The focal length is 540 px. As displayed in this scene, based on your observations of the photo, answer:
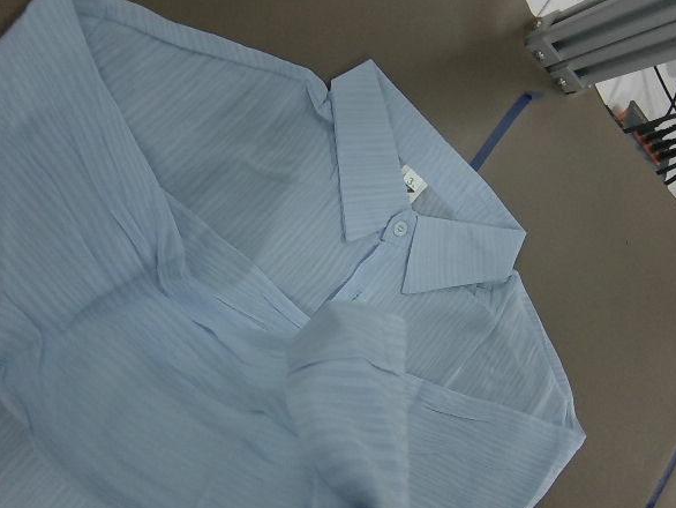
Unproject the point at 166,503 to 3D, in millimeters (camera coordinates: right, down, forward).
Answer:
(-115, 168, 361)

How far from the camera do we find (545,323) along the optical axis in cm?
48.7

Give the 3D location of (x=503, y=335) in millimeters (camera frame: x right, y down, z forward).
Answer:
(145, 71, 467)

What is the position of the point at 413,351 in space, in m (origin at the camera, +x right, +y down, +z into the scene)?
(0.061, 0.079, 0.435)

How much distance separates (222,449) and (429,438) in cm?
17.1

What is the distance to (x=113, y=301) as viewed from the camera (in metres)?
0.345

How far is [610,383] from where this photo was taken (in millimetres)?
523

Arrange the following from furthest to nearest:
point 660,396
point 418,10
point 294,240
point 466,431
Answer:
point 660,396
point 466,431
point 418,10
point 294,240

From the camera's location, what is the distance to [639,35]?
0.389 m

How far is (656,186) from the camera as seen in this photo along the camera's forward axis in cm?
53.7

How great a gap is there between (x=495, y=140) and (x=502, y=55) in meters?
0.072

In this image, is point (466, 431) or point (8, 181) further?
point (466, 431)

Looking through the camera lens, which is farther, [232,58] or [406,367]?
[406,367]

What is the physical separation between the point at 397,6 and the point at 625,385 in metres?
0.420

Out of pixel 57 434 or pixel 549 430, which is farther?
pixel 549 430

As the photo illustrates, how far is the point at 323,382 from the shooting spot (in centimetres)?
20.5

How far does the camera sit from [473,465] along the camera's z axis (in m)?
0.457

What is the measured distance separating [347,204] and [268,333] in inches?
4.40

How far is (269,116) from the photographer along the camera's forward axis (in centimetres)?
38.2

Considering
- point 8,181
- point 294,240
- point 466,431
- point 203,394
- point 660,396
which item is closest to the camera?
point 8,181

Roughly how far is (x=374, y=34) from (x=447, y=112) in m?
0.085

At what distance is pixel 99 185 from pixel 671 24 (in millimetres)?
400

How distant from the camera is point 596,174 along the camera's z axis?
1.658ft
